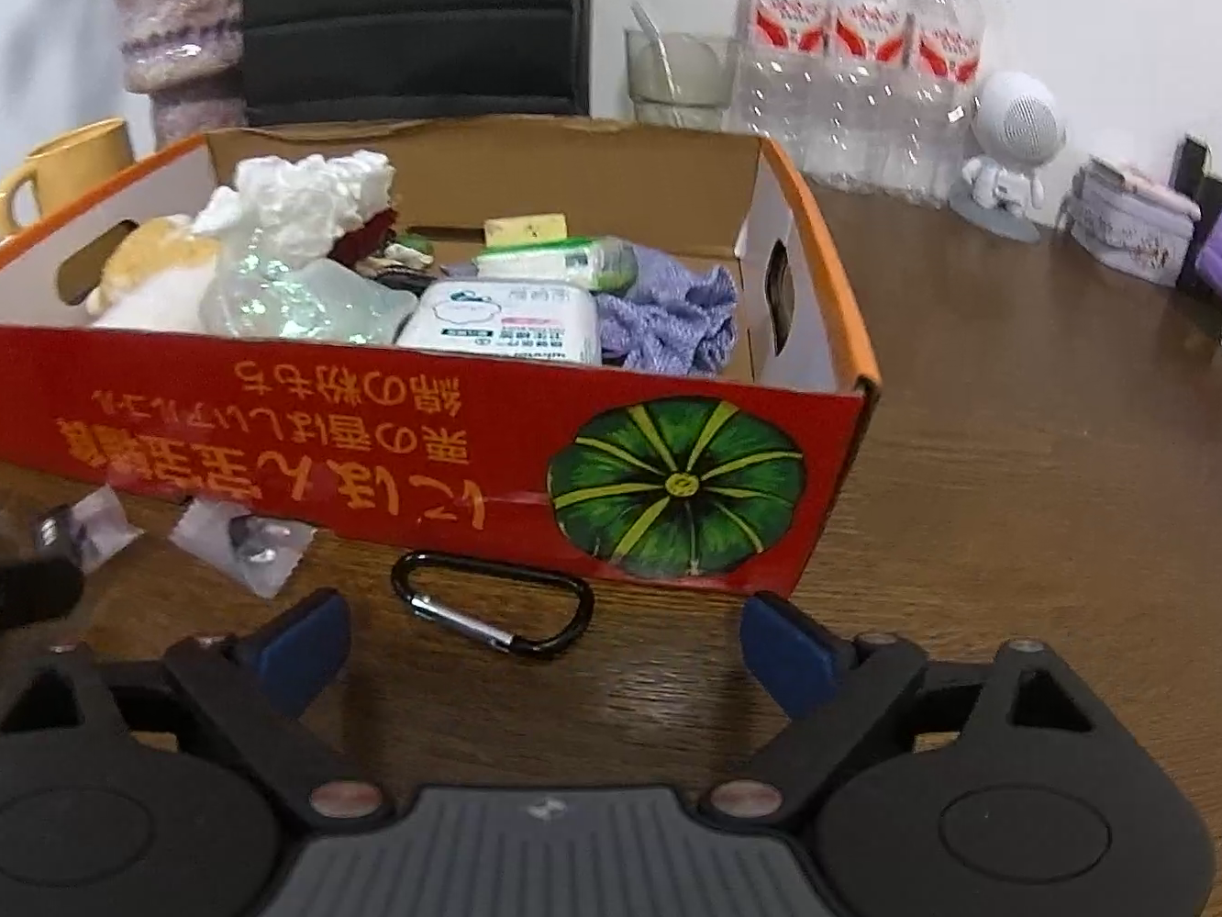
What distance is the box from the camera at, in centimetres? The camera depth at the box is 15.5 cm.
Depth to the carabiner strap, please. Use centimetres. Relative to the camera, the carabiner strap sits at a depth of 17.2 cm.
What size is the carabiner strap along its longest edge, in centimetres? In the real world, the longest dimension of the carabiner strap is about 5.3 cm.
